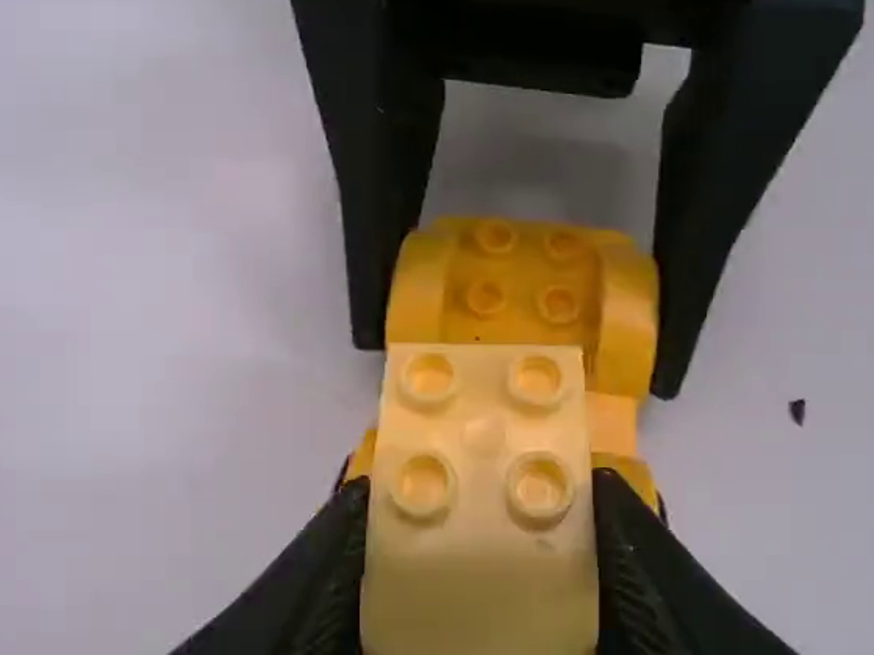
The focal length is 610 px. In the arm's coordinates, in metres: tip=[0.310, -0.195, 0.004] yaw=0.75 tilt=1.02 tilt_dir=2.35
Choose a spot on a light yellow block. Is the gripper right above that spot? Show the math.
Light yellow block: pixel (485, 430)
Going straight down, the gripper lands at: (482, 507)
Offset right in the image: about 0.001 m
Offset up in the image: about 0.010 m
Image right, in the arm's axes = (cos(yaw), sin(yaw)) = (cos(0.75), sin(0.75)) = (0.732, 0.682)
Image up, in the arm's axes = (-sin(yaw), cos(yaw)) = (-0.682, 0.732)
Move = offset right * image right + offset up * image up = 0.001 * (0.732, 0.682) + 0.010 * (-0.682, 0.732) = (-0.006, 0.008) m
Goal = tip + move = (0.310, -0.195) + (-0.006, 0.008) = (0.304, -0.187) m
Length of the move = sqrt((-0.006)^2 + 0.008^2) = 0.010 m
Lined up (within 0.02 m)? 0.010 < 0.02, so yes
